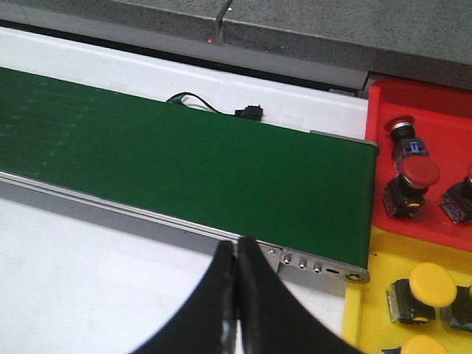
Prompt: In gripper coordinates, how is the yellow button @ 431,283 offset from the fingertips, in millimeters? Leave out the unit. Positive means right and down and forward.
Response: (163, 129, 159)

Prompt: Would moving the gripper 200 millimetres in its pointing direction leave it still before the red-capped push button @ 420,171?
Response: Yes.

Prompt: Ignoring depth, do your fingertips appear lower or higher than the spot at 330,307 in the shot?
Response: Higher.

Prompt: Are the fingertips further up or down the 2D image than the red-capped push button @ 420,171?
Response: Down.

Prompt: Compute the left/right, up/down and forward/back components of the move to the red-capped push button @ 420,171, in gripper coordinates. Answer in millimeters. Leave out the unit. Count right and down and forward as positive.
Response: (189, 65, 258)

